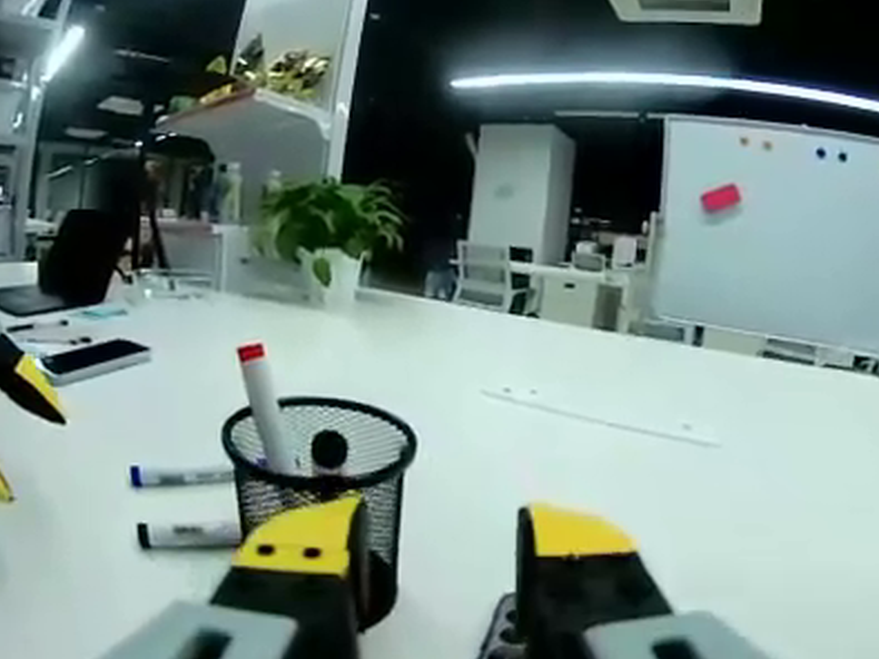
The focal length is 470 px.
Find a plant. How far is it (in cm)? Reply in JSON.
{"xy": [310, 214], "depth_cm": 100.7}
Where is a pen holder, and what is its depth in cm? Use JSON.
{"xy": [379, 441], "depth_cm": 22.0}
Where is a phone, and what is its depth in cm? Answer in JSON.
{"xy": [107, 357], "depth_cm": 45.5}
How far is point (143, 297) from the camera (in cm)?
91.6
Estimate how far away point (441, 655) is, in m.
0.167
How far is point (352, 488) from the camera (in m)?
0.160
